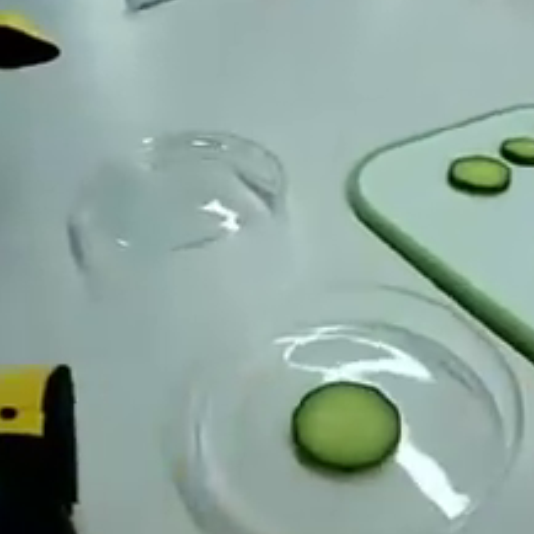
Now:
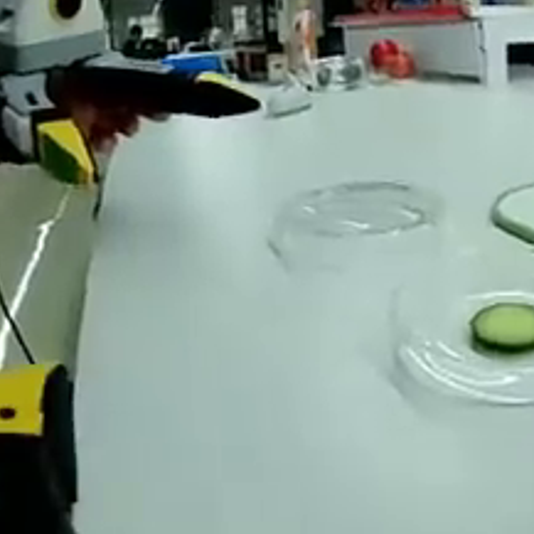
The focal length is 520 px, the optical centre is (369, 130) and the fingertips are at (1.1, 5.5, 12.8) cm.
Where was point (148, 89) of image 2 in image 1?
out of view
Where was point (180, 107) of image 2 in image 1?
out of view
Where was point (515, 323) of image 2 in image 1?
[353, 422]
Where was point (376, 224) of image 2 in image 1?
[205, 208]
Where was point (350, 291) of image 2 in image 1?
[160, 323]
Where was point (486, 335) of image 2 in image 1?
[311, 442]
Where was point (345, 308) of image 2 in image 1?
[151, 354]
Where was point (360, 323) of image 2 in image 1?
[165, 385]
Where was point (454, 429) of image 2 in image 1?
out of view
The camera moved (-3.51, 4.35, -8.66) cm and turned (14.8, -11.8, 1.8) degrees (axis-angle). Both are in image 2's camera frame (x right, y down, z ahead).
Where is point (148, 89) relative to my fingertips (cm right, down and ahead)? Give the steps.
Match in image 1: out of view, so can't triangulate
Depth by eye ≈ 32.8 cm
Right of the camera ≈ -14.9 cm
Down from the camera ≈ -2.7 cm
Offset = (right, down, depth) − fingertips = (-14.9, -2.7, 32.8) − (1.1, 5.5, 12.8) = (-16.0, -8.2, 20.0) cm
Would closing now pinch that exact spot? no
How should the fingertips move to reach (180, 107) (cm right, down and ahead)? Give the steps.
Match in image 1: out of view, so can't triangulate
Depth by eye ≈ 33.2 cm
Right of the camera ≈ -12.6 cm
Down from the camera ≈ -1.6 cm
Offset = (right, down, depth) − fingertips = (-12.6, -1.6, 33.2) − (1.1, 5.5, 12.8) = (-13.7, -7.1, 20.4) cm
Would closing now pinch that exact spot? no
